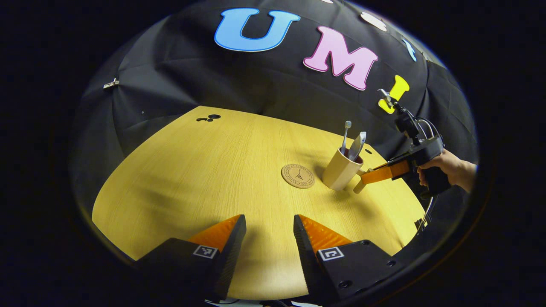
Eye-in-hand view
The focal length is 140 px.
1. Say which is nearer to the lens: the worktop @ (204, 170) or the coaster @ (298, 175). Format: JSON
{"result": "worktop"}
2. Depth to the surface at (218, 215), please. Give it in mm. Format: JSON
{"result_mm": 195}
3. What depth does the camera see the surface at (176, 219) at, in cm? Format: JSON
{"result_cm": 15.8}
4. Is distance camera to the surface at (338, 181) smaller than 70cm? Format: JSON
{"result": true}
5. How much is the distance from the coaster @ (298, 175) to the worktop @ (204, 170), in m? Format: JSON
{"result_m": 0.221}
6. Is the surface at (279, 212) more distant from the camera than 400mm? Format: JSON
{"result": false}
